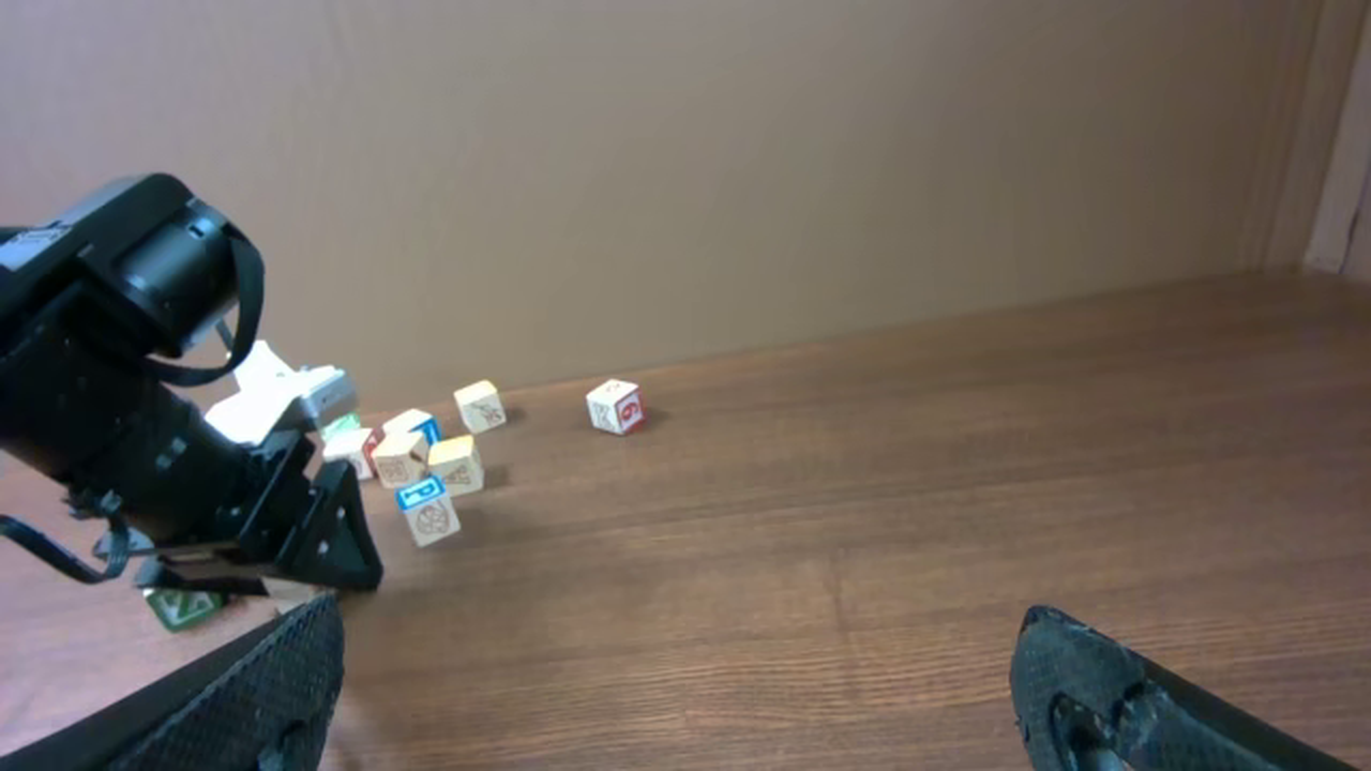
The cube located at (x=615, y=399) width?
~4.0 cm
